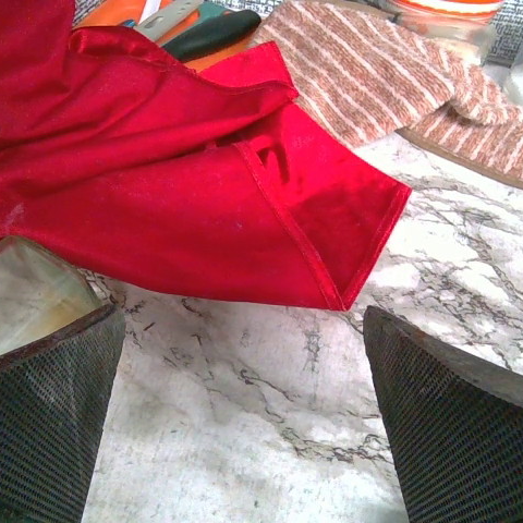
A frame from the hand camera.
Report the depth value at the red cloth near 174,180. No need to be exact. Answer: Estimated at 23 centimetres.
How far should you strafe to line up with the red cloth near 174,180? No need to be exact. Answer: Best guess: 3 centimetres left.
Determine if the brown cloth near 371,78 is positioned left of the end effector. Answer yes or no. Answer: no
How far forward, along the gripper's axis, is the brown cloth near 371,78 from the tips of the jaws? No need to be exact. Answer: 22 centimetres ahead.
